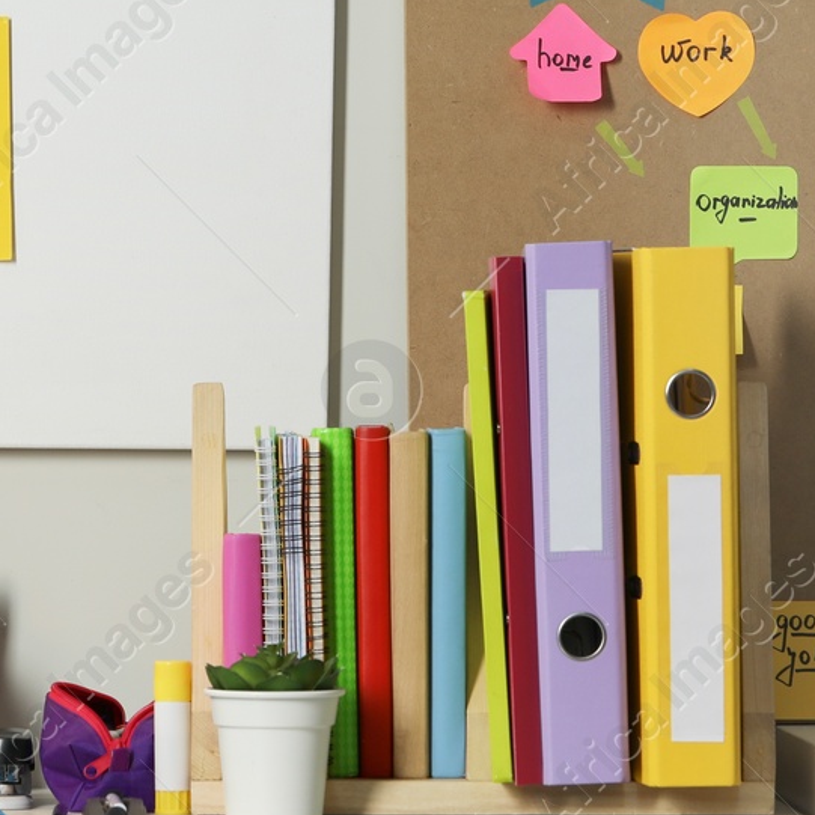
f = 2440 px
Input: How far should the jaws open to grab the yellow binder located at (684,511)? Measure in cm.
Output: 6 centimetres
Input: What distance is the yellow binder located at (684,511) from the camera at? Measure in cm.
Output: 139 centimetres
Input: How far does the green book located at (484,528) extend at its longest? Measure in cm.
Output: 29 centimetres
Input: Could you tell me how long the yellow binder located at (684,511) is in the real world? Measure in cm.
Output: 30 centimetres
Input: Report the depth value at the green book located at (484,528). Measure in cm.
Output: 143 centimetres
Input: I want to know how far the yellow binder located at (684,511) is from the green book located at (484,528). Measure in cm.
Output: 12 centimetres
